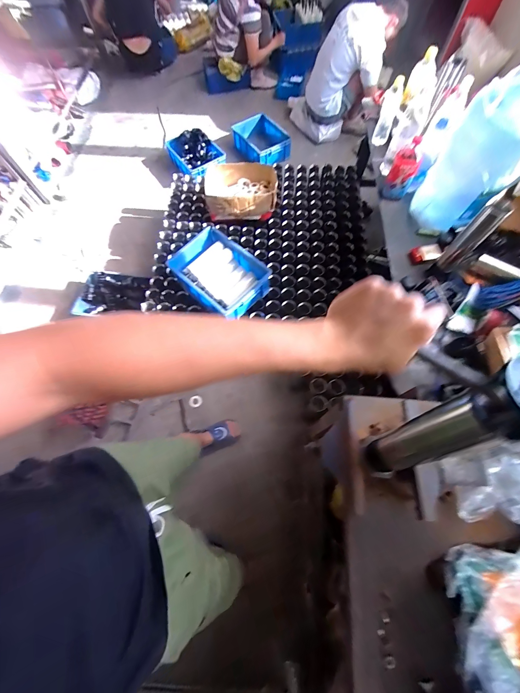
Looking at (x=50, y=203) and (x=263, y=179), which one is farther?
(x=50, y=203)

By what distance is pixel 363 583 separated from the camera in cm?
62.2

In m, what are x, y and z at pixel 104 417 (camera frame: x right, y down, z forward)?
(-0.706, 0.324, 1.253)

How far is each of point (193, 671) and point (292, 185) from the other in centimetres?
231.0

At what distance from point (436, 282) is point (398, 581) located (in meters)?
0.843

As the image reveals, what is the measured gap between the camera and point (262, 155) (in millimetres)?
2109

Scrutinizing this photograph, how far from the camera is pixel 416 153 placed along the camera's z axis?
1071 millimetres

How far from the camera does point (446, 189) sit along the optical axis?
3.372 feet

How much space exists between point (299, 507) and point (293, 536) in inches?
4.50

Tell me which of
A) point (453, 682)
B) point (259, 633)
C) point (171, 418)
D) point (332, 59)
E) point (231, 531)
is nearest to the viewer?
point (453, 682)

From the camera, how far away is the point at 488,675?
0.460m

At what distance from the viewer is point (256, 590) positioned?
1.090m

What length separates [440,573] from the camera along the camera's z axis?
0.568 meters

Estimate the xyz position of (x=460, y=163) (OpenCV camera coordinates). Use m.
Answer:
(0.699, -0.640, 0.963)

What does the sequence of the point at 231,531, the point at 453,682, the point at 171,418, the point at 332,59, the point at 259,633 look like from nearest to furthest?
the point at 453,682, the point at 259,633, the point at 231,531, the point at 171,418, the point at 332,59

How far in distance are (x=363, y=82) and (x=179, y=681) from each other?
3443 mm

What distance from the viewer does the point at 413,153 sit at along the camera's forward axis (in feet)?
3.405

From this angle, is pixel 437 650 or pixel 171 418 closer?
pixel 437 650

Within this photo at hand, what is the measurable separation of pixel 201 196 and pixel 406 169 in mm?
1149

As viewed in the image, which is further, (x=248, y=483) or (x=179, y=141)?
(x=179, y=141)

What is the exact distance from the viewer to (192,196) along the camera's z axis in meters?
1.697

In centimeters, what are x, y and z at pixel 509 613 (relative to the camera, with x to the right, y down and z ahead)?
(45.3, 48.5, 50.0)

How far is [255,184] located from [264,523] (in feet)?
5.880
